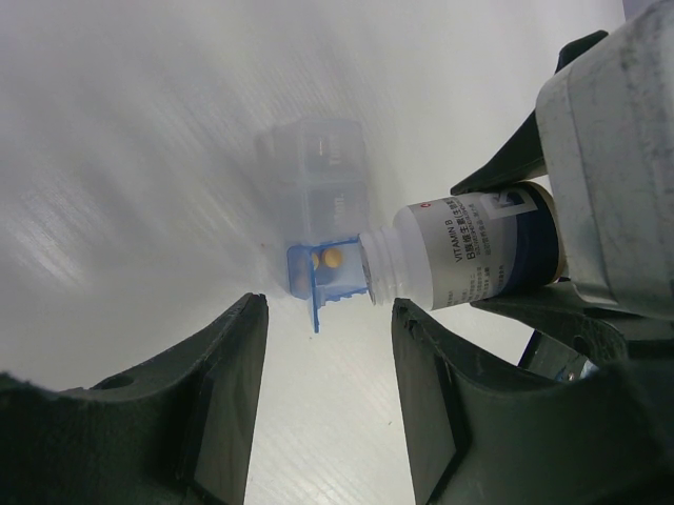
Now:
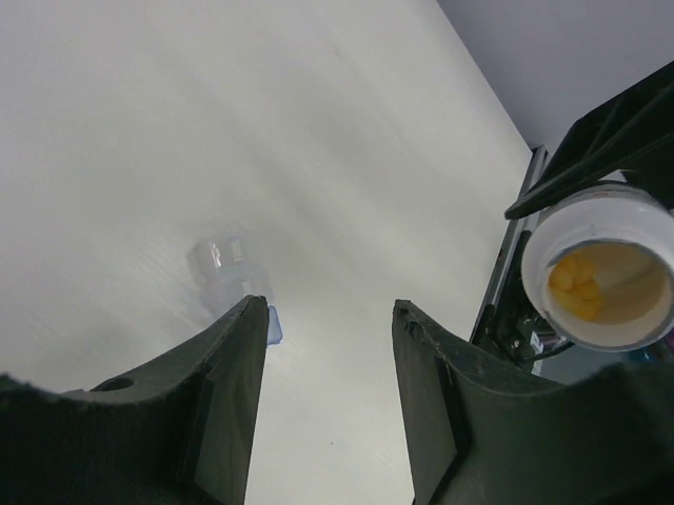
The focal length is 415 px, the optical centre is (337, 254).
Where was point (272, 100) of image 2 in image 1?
out of view
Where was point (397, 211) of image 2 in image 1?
hidden
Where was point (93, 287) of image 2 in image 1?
[115, 160]
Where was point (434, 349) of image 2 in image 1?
on the gripper
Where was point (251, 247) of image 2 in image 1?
[352, 148]
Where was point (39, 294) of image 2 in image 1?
[25, 152]
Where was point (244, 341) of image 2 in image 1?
on the gripper
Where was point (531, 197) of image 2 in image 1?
moved
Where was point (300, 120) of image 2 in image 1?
out of view
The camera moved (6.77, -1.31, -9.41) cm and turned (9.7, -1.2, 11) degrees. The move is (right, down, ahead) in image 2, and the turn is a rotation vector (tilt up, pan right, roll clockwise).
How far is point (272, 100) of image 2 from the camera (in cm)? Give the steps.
In image 1: out of view, so can't triangulate
Estimated depth ~ 36.9 cm
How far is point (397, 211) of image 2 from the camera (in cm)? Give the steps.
In image 1: hidden, so can't triangulate
Estimated depth ~ 44.4 cm
